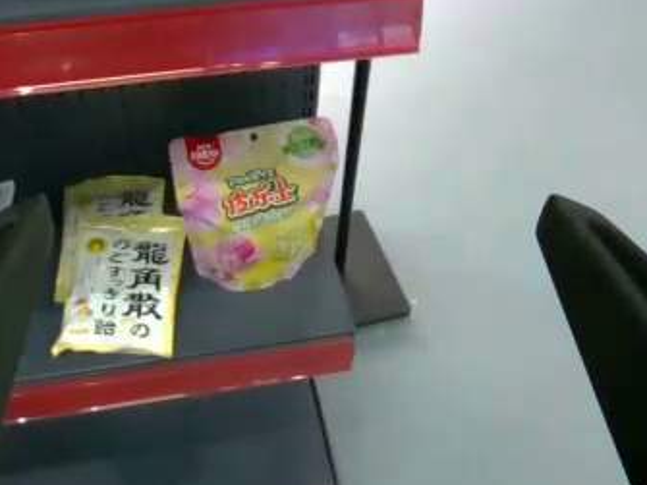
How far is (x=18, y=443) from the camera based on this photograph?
100.0 centimetres

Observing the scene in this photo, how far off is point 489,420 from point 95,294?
847mm

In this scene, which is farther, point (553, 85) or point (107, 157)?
point (553, 85)

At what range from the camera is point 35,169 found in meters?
0.81

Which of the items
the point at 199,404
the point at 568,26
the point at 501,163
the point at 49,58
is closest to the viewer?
the point at 49,58

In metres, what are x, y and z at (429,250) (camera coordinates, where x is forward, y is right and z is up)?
(1.503, 0.240, -0.018)

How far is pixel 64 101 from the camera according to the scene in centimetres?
74.0

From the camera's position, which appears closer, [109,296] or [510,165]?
[109,296]

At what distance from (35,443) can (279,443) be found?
402 millimetres

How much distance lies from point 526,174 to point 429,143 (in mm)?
251

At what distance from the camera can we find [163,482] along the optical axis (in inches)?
39.32

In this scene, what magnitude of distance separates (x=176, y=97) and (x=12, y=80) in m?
0.43

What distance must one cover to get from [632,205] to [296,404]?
1060mm

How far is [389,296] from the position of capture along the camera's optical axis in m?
1.35

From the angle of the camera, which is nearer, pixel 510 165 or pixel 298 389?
pixel 298 389

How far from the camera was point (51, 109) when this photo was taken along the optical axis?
2.446ft

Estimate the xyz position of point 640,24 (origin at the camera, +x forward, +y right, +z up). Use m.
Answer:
(2.161, 0.996, 0.695)

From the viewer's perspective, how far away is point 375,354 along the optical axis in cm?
131.4

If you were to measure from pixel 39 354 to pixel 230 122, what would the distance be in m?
0.38

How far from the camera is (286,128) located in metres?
0.65

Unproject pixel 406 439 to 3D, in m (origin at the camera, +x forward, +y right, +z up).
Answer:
(1.213, 0.151, -0.365)

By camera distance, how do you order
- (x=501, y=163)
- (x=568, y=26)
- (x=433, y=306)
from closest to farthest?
(x=433, y=306) < (x=501, y=163) < (x=568, y=26)

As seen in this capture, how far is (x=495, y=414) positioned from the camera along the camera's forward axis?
4.169ft
